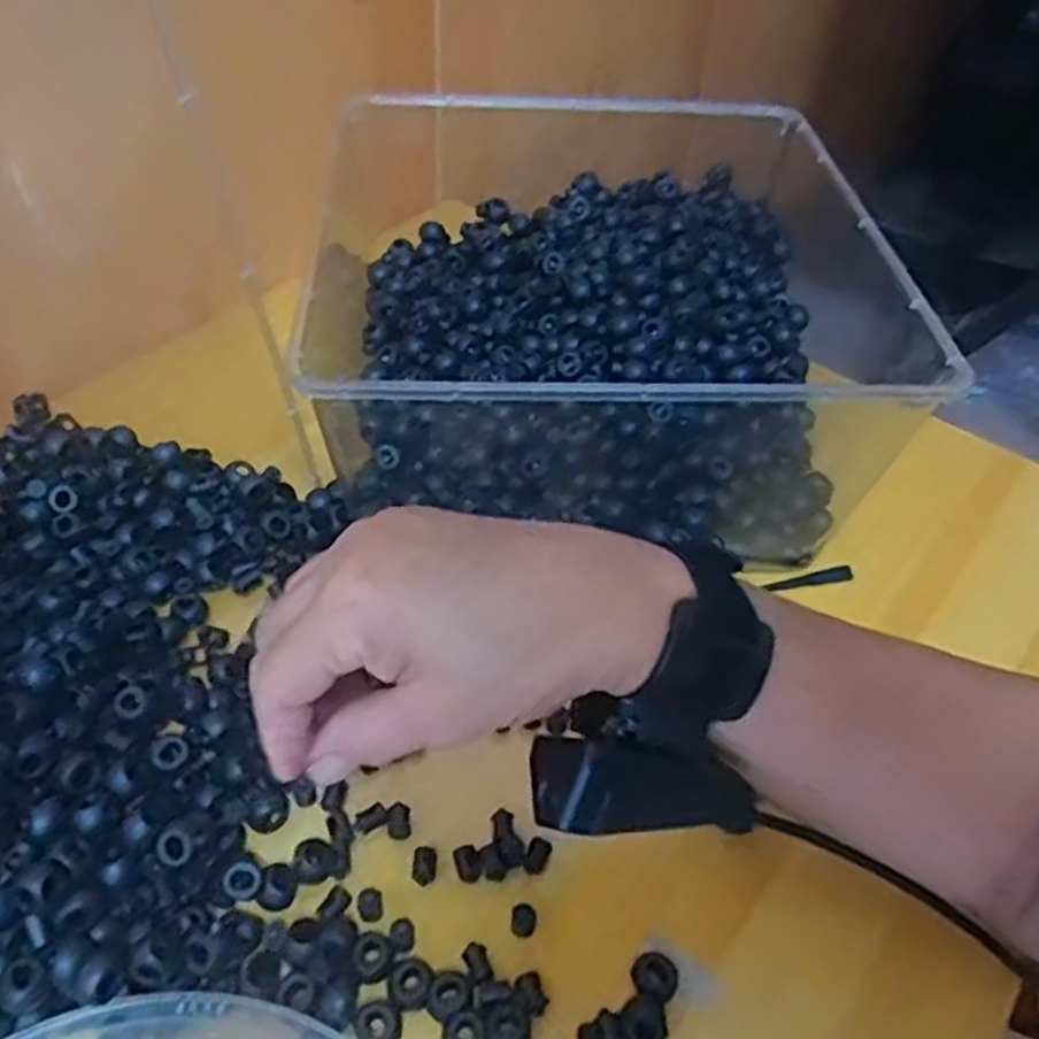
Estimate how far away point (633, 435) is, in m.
0.471
